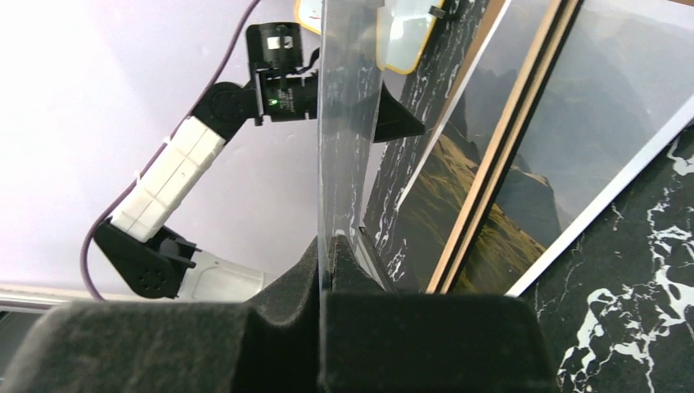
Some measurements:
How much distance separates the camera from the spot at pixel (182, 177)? About 17.9 in from the camera.
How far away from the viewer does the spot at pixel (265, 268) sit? Its depth is about 35.8 in.
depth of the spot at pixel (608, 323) Its depth is about 10.1 in.
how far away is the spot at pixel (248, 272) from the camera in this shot Somewhere near 21.2 in.
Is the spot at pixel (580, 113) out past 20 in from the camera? nope
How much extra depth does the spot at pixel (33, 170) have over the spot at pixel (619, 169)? It's 18.8 in deeper.
